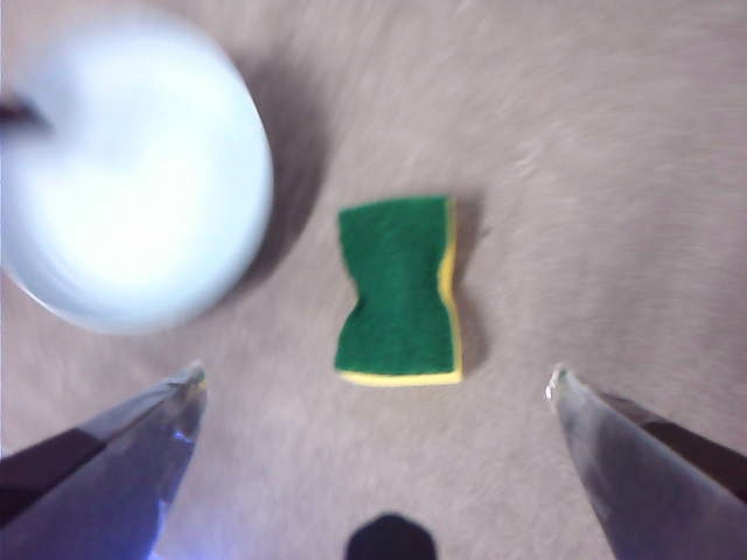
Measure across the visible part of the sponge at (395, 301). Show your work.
Physical size ~ 10.3 cm
Opposite edges: (391, 199), (399, 385)
Apparent size = sqrt((399 - 391)**2 + (385 - 199)**2) = 186 px
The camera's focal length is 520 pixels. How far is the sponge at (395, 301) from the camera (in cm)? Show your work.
Distance = focal length * physical size / apparent size = 520 * 10.3 / 186 = 28.8 cm
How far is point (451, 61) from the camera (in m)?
0.350
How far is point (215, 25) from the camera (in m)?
0.441
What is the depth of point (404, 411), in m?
0.298
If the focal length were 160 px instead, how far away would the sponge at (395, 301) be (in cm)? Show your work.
Distance = focal length * physical size / apparent size = 160 * 10.3 / 186 = 8.9 cm
